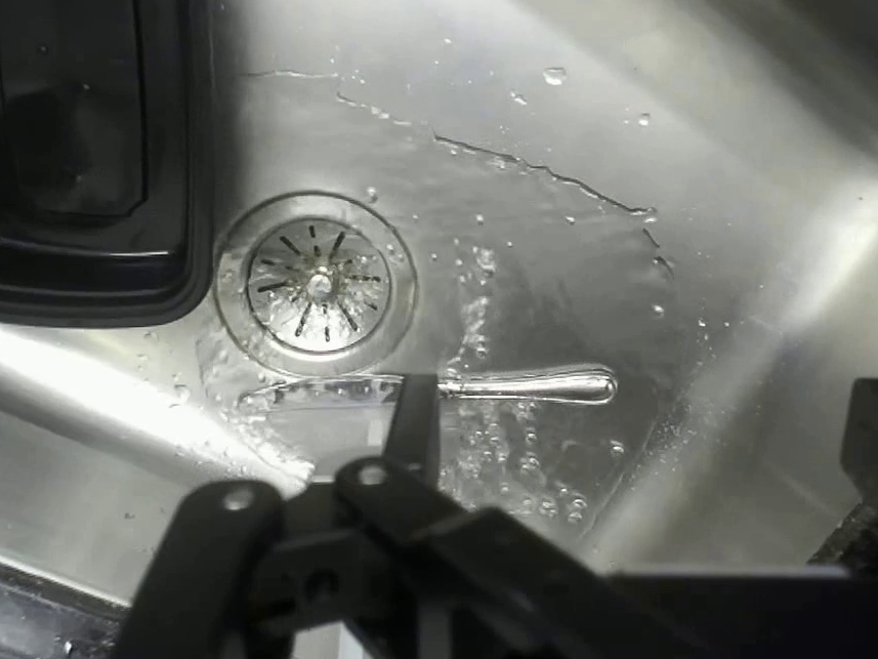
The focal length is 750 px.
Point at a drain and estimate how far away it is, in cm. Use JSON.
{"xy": [317, 300], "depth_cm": 43.5}
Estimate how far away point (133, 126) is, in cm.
38.2
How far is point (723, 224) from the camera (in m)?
0.438
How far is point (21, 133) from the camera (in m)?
0.377
